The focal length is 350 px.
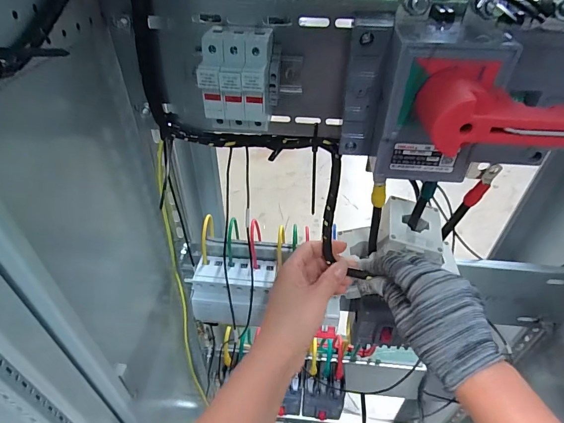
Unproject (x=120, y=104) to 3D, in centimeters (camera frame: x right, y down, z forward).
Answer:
(-17.7, -11.8, 38.6)

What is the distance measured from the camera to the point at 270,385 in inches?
12.12

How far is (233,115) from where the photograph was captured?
0.30 metres

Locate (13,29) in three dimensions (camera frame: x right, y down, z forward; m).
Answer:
(-0.169, -0.115, 0.221)

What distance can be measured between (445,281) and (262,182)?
1.659 feet

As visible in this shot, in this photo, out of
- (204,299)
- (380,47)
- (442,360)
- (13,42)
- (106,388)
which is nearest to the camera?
(13,42)

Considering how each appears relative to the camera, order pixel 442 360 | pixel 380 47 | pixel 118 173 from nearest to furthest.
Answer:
pixel 380 47 < pixel 442 360 < pixel 118 173

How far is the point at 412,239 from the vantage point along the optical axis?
380 mm

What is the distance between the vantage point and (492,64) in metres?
0.23

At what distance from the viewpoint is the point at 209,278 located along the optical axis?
0.47 meters

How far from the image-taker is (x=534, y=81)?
0.887 ft

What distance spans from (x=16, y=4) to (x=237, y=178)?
501 millimetres

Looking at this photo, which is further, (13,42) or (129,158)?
(129,158)

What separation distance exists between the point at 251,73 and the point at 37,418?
1.161 feet

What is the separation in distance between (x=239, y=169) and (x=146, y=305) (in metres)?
0.32

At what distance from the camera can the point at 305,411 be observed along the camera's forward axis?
26.37 inches

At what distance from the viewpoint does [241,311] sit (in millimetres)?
475

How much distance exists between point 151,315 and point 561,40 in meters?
0.52

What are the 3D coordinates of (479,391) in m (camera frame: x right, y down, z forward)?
(0.162, 0.148, 0.288)

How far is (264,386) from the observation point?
304 mm

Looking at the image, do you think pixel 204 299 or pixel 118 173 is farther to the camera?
pixel 204 299

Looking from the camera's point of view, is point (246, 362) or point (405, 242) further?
point (405, 242)

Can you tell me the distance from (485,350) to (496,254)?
412mm
